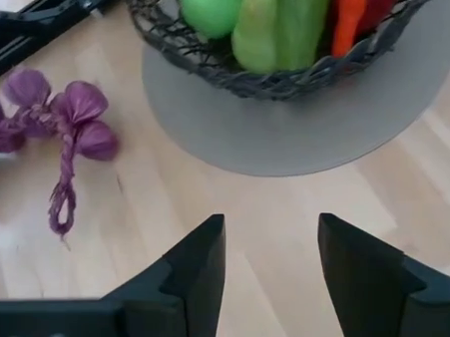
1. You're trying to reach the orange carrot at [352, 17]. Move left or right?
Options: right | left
right
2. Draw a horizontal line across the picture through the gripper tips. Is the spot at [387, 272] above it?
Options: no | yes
no
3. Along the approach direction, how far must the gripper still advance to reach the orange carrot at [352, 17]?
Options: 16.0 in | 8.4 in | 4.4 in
8.4 in
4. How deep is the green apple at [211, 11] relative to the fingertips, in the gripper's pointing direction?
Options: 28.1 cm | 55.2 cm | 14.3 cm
28.1 cm
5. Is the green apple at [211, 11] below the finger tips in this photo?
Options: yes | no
no
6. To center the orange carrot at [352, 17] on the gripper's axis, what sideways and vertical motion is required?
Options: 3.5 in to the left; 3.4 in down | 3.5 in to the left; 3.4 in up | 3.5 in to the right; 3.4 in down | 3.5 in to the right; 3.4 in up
3.5 in to the right; 3.4 in up
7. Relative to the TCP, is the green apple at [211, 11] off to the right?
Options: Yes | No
No
